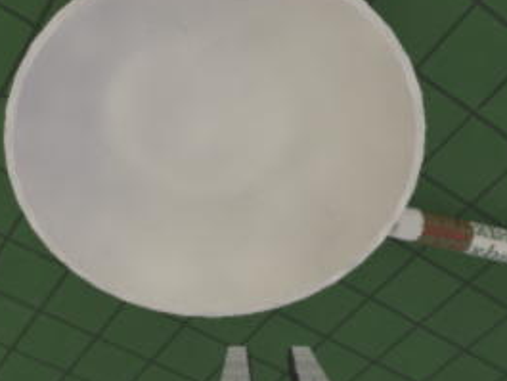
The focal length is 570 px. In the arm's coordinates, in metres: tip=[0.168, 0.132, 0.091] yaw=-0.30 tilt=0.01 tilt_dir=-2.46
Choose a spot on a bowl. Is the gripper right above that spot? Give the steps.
Bowl: at (215, 133)
Where the gripper would land: (234, 120)
Error right in the image ≈ -0.009 m
Error up in the image ≈ -0.006 m
Image right, in the arm's axes = (cos(yaw), sin(yaw)) = (cos(-0.30), sin(-0.30)) = (0.955, -0.296)
Image up, in the arm's axes = (-sin(yaw), cos(yaw)) = (0.296, 0.955)
Move = error right * image right + error up * image up = -0.009 * (0.955, -0.296) + (-0.006) * (0.296, 0.955) = (-0.010, -0.003) m
Goal = tip + move = (0.168, 0.132) + (-0.010, -0.003) = (0.158, 0.129) m
Distance to move = sqrt((-0.010)^2 + (-0.003)^2) = 0.010 m
Lined up (within 0.02 m)? 0.010 < 0.02, so yes
